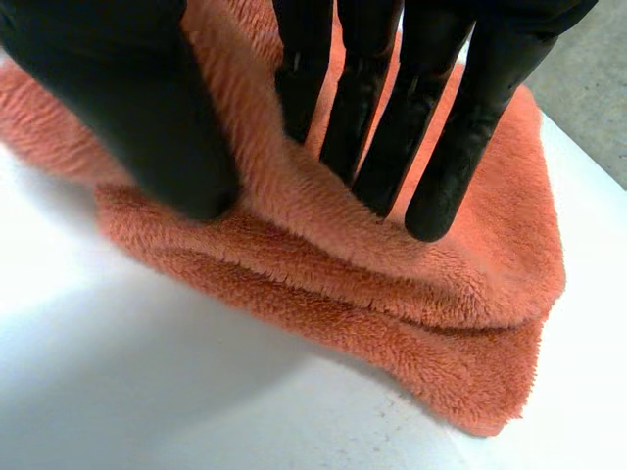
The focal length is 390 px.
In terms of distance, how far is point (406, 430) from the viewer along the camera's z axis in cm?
14.3

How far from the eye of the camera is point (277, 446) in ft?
0.400

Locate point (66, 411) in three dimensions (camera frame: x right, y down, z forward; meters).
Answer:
(-0.068, 0.050, 0.106)

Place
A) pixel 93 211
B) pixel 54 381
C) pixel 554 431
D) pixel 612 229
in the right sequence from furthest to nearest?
pixel 612 229
pixel 554 431
pixel 93 211
pixel 54 381

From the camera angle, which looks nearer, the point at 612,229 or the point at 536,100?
the point at 612,229

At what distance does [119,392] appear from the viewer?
111 millimetres

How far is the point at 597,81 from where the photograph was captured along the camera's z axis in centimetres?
51.9

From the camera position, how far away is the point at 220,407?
0.120 metres

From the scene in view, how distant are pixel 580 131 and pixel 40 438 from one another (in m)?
0.665

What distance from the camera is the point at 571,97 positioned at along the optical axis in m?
0.542

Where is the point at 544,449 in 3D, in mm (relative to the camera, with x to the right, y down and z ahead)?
(103, 96, 167)

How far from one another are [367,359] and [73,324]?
3.90 inches

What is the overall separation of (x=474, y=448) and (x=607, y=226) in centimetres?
34.2

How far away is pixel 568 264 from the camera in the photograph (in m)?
0.285

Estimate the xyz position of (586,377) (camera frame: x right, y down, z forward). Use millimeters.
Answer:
(153, 81, 212)

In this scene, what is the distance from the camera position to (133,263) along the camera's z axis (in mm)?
133

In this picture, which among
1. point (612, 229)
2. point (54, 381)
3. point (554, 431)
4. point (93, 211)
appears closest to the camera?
point (54, 381)

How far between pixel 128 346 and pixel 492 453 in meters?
0.145

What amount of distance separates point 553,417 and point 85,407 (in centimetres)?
19.7

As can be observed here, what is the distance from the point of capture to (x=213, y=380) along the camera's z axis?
0.124 m

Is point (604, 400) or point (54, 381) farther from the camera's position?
point (604, 400)

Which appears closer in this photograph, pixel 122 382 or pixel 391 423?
pixel 122 382

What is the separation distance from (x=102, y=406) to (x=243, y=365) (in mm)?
43
